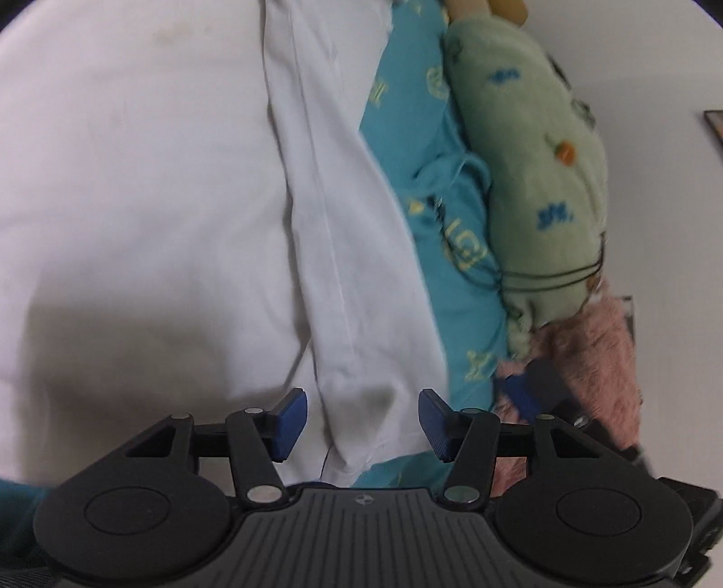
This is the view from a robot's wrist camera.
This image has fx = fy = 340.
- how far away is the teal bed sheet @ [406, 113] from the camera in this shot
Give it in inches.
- 13.5 in
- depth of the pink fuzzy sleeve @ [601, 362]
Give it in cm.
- 41.2 cm
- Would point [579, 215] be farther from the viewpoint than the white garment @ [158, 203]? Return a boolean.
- true
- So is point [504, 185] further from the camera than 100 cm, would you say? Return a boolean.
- false
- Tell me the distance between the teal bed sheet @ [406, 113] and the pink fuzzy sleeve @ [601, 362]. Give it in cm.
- 43.9 cm
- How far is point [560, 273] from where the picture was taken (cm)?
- 45.4 cm
